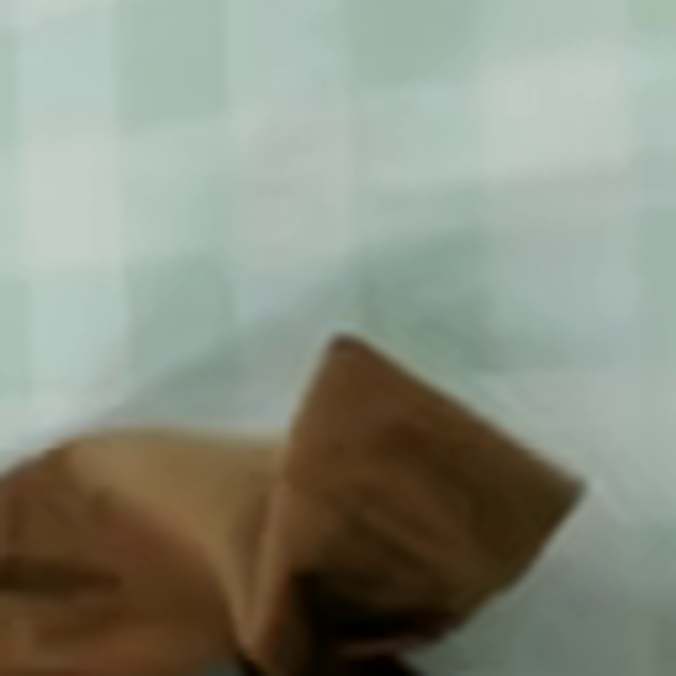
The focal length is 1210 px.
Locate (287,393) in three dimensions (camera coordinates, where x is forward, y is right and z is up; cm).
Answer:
(35.8, -1.5, -1.6)

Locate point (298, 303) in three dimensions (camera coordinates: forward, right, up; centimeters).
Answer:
(35.9, -1.2, 1.0)

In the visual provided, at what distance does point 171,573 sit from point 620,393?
14.6 cm

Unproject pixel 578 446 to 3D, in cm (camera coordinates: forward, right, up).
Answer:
(32.2, 6.4, -2.9)

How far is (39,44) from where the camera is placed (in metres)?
0.400

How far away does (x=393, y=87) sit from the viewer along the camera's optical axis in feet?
1.143

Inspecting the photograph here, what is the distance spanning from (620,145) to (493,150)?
34mm

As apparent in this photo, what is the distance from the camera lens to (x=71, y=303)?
39.3cm

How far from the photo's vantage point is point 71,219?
15.47 inches

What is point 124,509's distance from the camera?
377 millimetres

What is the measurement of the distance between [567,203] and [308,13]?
0.321ft

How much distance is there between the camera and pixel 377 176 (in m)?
0.349

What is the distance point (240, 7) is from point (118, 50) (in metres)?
0.044

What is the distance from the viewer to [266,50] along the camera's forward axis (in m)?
0.366

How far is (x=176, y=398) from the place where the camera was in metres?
0.376

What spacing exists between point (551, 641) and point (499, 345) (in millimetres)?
81

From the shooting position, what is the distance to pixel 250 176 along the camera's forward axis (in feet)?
1.200

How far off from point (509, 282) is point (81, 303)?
142 millimetres
